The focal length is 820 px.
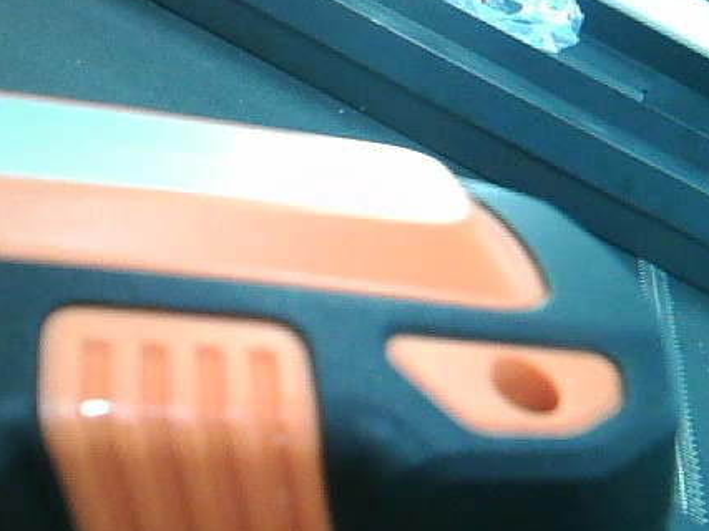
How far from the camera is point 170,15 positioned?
2.361ft

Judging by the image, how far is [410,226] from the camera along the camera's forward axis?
2.85 inches

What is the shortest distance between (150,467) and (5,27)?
0.61 meters

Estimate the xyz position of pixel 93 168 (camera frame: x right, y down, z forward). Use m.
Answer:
(-0.023, -0.009, 0.072)

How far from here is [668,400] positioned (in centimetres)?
6.2

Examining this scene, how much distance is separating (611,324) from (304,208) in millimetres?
27

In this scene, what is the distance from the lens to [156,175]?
0.238 ft

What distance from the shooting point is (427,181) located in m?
0.08

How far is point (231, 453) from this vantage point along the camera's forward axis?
55 mm

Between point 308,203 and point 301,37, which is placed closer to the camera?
point 308,203

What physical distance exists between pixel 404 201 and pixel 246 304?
0.071ft

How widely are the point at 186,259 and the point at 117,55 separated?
608 mm

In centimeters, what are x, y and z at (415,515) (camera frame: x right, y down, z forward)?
(0.4, 1.7, 5.6)

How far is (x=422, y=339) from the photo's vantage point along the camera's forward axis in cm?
6.3

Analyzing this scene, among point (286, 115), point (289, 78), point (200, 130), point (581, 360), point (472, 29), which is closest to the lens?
point (581, 360)

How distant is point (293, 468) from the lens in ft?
0.18

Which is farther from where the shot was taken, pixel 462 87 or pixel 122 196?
pixel 462 87

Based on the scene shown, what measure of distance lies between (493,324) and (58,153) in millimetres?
41

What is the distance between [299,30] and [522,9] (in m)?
0.71

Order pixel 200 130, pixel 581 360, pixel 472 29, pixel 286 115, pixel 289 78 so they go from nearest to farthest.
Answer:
pixel 581 360, pixel 200 130, pixel 286 115, pixel 289 78, pixel 472 29

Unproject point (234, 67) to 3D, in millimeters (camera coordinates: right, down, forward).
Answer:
(-101, -167, 694)

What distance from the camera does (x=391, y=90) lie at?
2.340 feet
